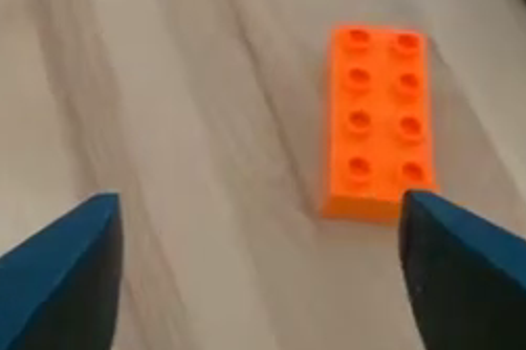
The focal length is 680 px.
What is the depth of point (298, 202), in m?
0.23
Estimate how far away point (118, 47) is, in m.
0.26
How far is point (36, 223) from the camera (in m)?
0.22
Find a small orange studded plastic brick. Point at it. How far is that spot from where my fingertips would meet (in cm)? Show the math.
Where the fingertips would meet: pixel (261, 234), depth ≈ 11.0 cm
Small orange studded plastic brick: pixel (382, 151), depth ≈ 22.1 cm
Ahead = object depth - fingertip depth = 22.1 - 11.0 = 11.1 cm
Right of the fingertips ≈ 5.0 cm
Down from the fingertips ≈ -0.7 cm
Total distance = √(ahead² + right² + down²) = √(11.1² + 5.0² + (-0.7)²) = 12.2 cm
